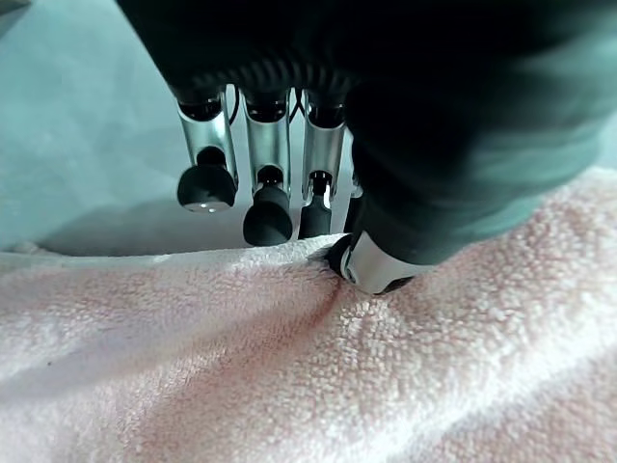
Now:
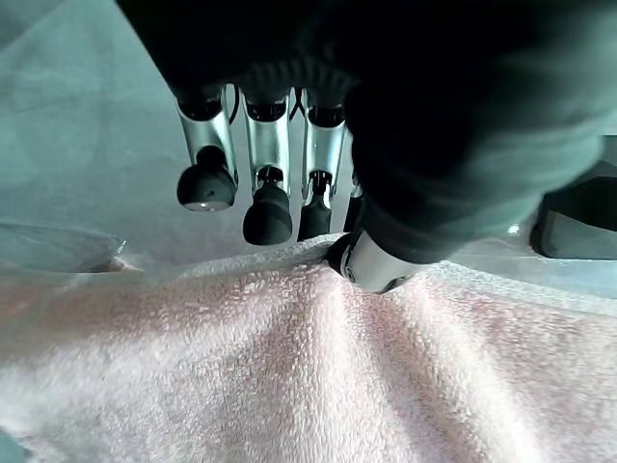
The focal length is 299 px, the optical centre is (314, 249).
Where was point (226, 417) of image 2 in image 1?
out of view
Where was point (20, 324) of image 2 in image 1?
out of view
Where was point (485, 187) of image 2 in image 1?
on the gripper
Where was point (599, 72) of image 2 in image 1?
on the gripper
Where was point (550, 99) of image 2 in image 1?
on the gripper
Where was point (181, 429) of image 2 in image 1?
out of view
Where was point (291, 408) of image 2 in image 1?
out of view
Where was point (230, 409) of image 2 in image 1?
out of view
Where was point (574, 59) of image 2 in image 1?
on the gripper
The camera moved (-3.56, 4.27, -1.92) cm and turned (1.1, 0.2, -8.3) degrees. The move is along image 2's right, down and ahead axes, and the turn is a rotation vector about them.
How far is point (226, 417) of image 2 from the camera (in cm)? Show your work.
Same point in image 1: out of view, so can't triangulate
Estimated depth ~ 12.6 cm
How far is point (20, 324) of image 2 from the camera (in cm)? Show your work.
Same point in image 1: out of view, so can't triangulate
Estimated depth ~ 16.0 cm
